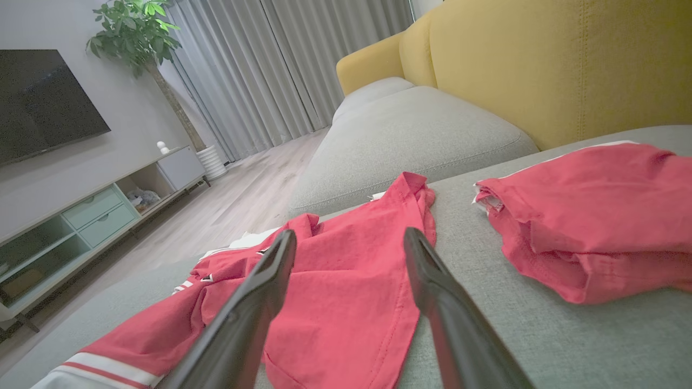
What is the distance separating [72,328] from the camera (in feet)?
1.355

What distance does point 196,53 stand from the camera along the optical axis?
3.240 meters

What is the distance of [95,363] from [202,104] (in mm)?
4083

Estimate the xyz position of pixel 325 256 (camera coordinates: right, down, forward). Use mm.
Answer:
(-21, 40, 265)

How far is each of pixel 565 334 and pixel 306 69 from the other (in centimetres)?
366.5

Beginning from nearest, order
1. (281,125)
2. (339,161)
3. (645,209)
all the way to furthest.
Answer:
(645,209), (339,161), (281,125)

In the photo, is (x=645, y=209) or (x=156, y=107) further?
(x=156, y=107)

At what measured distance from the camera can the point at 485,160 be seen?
509 mm

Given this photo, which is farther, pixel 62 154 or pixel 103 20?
pixel 103 20

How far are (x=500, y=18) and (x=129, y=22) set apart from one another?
3.149 metres

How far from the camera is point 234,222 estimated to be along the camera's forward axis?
5.447ft

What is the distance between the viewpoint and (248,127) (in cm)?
363.0

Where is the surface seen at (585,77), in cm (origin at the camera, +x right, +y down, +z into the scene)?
(38.1, -22.3, 40.9)

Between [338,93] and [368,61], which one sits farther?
[338,93]

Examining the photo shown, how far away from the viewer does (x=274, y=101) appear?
3448 mm

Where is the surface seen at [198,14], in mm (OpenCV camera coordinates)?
(-1745, -2382, 3042)

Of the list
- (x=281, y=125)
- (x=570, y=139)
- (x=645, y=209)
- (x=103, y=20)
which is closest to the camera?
(x=645, y=209)

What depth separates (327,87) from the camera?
10.889 feet

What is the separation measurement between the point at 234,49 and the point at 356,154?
3.443m

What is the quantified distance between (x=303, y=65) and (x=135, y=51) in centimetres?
170.1

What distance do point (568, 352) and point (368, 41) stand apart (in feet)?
11.762

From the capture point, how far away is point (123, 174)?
6.915 ft

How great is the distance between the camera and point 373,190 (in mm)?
559
